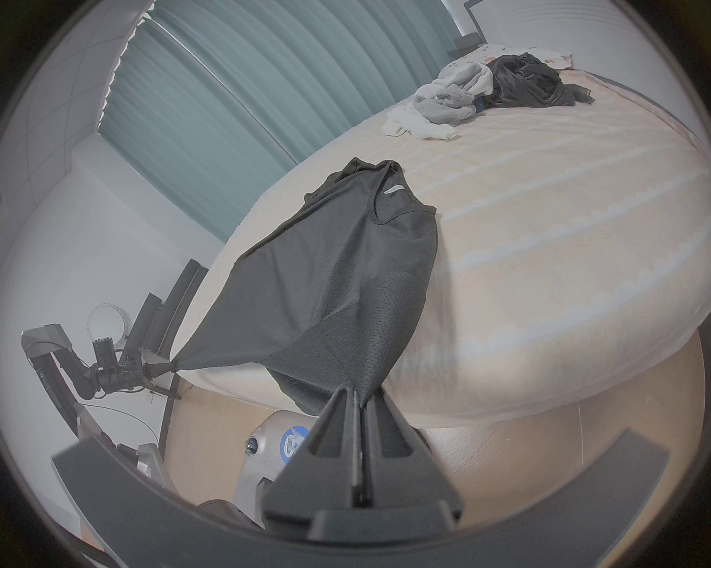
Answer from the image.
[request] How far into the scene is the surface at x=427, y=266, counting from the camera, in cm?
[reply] About 16.4 centimetres.
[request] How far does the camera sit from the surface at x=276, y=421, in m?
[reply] About 0.388 metres.
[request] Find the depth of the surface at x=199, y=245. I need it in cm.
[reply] About 202.4 centimetres.
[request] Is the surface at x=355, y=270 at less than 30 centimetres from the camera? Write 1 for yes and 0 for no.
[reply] 1
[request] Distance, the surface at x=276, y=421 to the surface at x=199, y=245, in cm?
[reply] About 257.2 centimetres.
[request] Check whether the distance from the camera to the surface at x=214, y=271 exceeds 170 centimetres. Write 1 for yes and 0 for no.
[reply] 0
